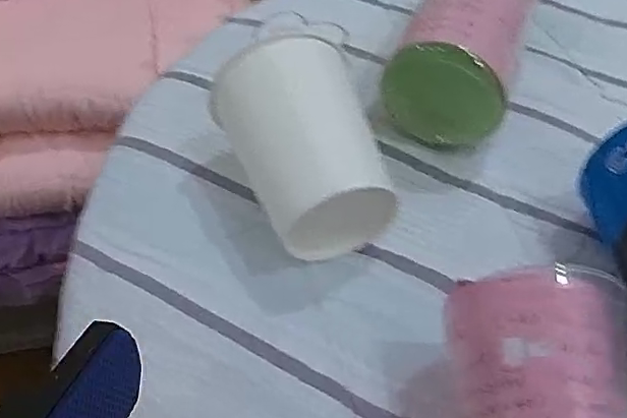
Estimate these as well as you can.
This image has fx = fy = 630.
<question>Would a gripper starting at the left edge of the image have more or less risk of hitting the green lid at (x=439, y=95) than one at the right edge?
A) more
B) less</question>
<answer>B)</answer>
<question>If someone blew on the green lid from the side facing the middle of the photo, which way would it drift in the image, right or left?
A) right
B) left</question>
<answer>A)</answer>
